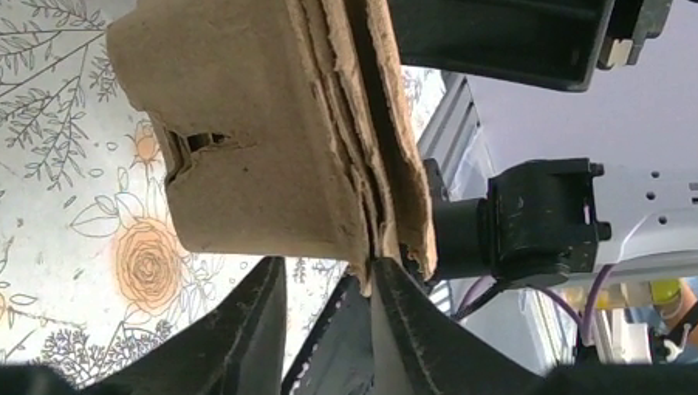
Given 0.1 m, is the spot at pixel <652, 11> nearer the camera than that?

no

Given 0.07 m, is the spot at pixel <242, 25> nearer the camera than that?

no

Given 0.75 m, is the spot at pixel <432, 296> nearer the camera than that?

yes

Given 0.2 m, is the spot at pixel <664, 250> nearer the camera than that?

no

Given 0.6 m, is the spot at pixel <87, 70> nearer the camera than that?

yes

